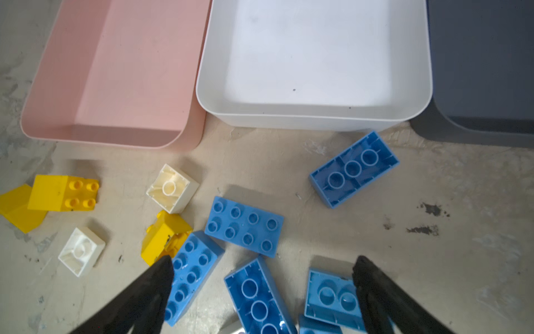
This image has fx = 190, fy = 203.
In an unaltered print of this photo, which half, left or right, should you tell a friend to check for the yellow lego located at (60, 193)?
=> Left
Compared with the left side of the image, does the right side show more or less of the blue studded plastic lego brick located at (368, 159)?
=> More
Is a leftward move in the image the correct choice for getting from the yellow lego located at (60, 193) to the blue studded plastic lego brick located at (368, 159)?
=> No
